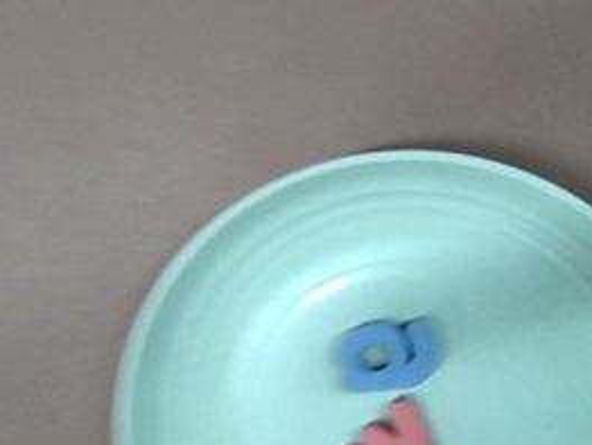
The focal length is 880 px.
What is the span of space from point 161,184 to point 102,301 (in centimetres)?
5.0

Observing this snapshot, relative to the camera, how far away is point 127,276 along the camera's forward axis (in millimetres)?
324

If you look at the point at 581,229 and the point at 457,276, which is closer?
the point at 581,229

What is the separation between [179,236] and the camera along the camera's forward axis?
1.046 ft

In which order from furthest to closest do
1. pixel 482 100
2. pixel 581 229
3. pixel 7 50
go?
1. pixel 7 50
2. pixel 482 100
3. pixel 581 229

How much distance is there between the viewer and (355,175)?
28.7 centimetres

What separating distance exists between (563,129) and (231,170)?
0.115 m

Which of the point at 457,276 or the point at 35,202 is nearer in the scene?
the point at 457,276

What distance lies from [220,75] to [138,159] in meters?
0.042

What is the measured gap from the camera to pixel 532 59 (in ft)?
0.958

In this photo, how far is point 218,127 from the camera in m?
0.312

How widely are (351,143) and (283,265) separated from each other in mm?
48

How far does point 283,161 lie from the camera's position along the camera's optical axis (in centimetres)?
31.0

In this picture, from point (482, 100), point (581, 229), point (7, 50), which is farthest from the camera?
point (7, 50)

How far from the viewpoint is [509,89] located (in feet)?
0.966

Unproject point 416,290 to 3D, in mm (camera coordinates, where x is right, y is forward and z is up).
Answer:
(42, 301, -24)

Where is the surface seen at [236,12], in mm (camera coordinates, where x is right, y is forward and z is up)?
(-20, 306, 71)

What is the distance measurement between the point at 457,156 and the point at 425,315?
0.060 meters

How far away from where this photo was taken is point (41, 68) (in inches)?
12.59

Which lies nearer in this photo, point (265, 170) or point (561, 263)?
point (561, 263)

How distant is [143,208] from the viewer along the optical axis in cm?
32.0

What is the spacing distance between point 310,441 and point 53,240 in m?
0.120

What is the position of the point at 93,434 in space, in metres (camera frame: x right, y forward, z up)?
(-0.078, 0.333, -0.082)
